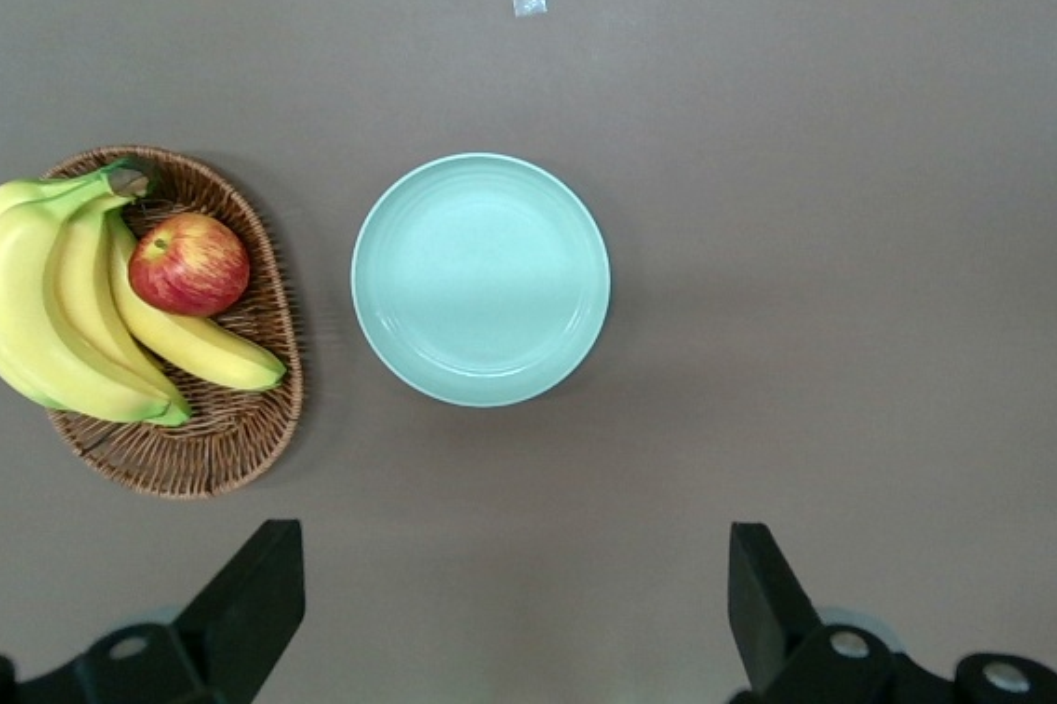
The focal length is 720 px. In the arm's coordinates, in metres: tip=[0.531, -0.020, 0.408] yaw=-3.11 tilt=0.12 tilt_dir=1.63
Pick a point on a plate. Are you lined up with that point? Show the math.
Plate: at (481, 280)
Where the gripper would land: (548, 235)
Gap right in the picture ≈ -0.054 m
Gap up in the picture ≈ -0.034 m
Picture right, in the arm's axes = (cos(yaw), sin(yaw)) = (cos(-3.11), sin(-3.11)) = (-1.000, -0.032)
Picture up, in the arm's axes = (-sin(yaw), cos(yaw)) = (0.032, -1.000)
Move = gap right × picture right + gap up × picture up = -0.054 × (-1.000, -0.032) + (-0.034) × (0.032, -1.000) = (0.053, 0.036) m
New position = tip + move = (0.531, -0.020) + (0.053, 0.036) = (0.584, 0.016) m
Distance to move = √(0.053² + 0.036²) = 0.064 m
Lined up (within 0.02 m)? 0.064 ≥ 0.02, so no
